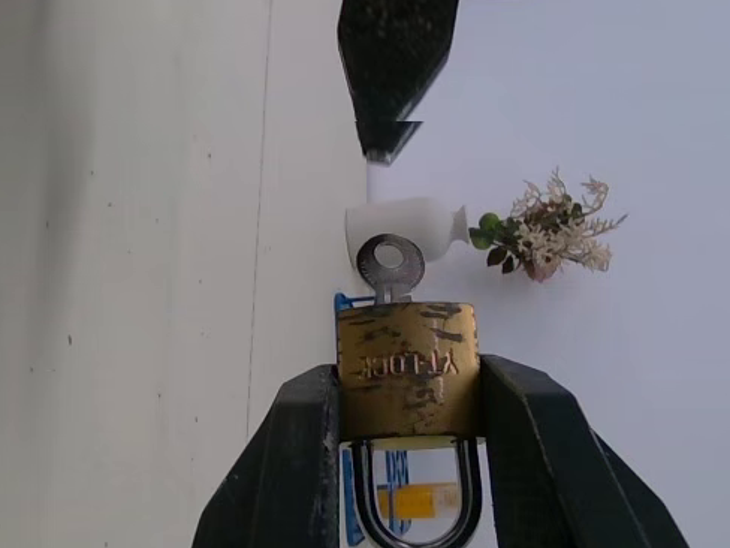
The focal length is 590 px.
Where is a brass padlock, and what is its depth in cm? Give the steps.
Location: (409, 364)
Endpoints: (338, 371), (477, 369)
Size in the image = √((477 − 338)² + (371 − 369)²) = 139 px
Physical size ≈ 2.3 cm
Distance = focal length × physical size ÷ size in the image = 590 × 2.3 ÷ 139 = 9.8 cm
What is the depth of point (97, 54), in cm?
21.6
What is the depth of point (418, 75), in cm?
11.6
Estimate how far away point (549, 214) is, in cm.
66.1
